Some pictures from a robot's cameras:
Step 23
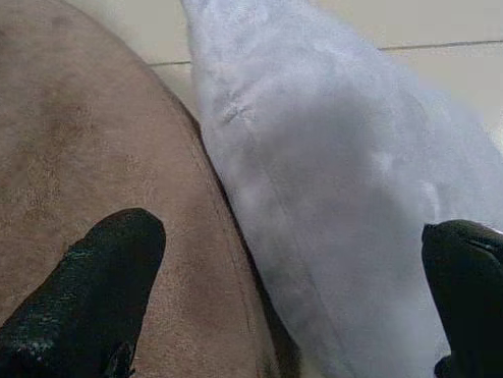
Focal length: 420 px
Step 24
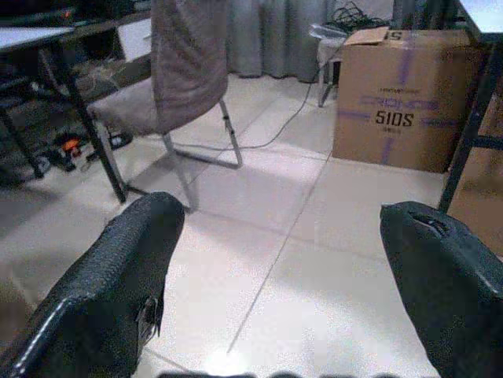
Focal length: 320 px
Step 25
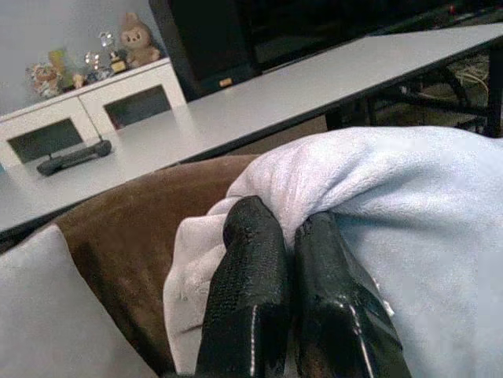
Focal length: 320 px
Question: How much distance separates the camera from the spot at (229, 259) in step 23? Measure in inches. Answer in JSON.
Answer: {"answer_in": 8.0}

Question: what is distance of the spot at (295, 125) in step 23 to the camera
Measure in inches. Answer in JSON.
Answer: {"answer_in": 7.2}

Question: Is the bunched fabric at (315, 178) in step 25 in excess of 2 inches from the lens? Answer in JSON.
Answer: {"answer": true}

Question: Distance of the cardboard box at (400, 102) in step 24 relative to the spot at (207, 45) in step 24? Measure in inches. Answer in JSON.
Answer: {"answer_in": 30.7}

